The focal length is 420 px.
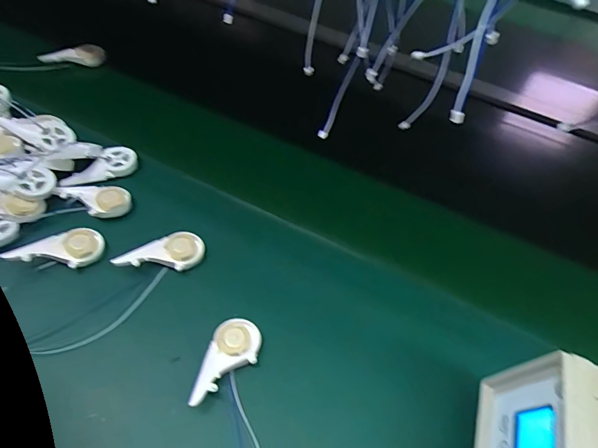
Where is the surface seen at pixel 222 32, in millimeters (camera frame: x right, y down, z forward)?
(-202, -504, 1106)

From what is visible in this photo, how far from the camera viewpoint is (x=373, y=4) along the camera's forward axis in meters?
0.269

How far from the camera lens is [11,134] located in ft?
1.777

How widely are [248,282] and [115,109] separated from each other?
44.1cm

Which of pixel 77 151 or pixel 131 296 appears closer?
pixel 131 296

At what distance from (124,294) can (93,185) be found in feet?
0.519

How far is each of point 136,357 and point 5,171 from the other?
27.3 centimetres

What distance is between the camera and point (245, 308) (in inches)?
19.32

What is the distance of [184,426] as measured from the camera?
39.1 cm

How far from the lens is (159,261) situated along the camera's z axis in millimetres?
468

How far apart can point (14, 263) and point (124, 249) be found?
10.9 centimetres

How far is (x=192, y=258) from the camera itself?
0.481 metres

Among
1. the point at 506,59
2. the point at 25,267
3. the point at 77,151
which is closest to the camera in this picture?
the point at 25,267

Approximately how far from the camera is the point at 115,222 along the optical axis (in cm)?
50.7

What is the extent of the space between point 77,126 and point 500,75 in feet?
3.518

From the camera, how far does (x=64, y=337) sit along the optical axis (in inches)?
16.65

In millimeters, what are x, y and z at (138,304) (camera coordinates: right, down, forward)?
(-173, 87, 451)

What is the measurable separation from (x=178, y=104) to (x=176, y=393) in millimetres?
500

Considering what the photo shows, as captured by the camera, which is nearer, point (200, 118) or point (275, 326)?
point (275, 326)

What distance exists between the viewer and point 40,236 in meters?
0.471

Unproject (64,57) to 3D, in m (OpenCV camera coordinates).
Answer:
(-0.386, -0.275, 0.692)

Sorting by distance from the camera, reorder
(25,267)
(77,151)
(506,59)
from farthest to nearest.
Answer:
(506,59), (77,151), (25,267)
